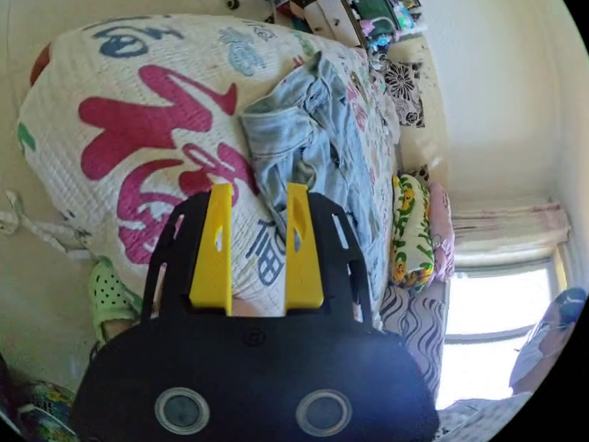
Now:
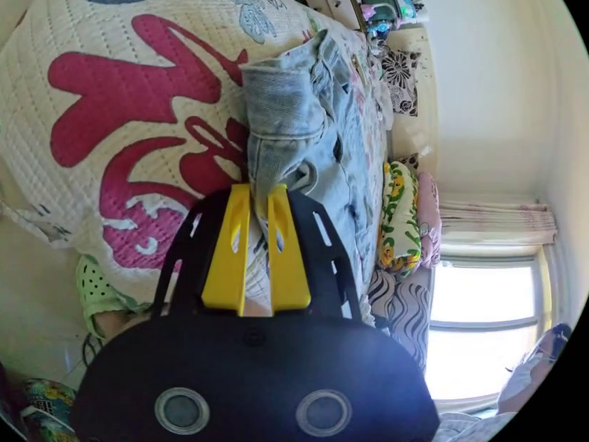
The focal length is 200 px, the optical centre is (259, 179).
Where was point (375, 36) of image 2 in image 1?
[377, 51]
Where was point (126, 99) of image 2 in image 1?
[138, 131]
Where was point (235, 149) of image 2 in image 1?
[226, 167]
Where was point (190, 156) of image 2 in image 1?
[187, 174]
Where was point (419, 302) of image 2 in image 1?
[433, 316]
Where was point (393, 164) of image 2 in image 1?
[402, 177]
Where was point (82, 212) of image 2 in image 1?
[103, 216]
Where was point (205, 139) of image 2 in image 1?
[199, 160]
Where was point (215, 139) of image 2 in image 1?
[208, 160]
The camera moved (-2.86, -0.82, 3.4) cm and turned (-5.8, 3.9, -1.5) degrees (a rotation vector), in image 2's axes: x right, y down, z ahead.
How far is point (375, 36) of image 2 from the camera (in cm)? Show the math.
Match in image 1: (377, 51)
Lens distortion: too large to triangulate
Estimated depth ≈ 132.4 cm
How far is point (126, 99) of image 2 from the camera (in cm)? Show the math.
Match in image 1: (138, 131)
Lens distortion: too large to triangulate
Estimated depth ≈ 9.9 cm
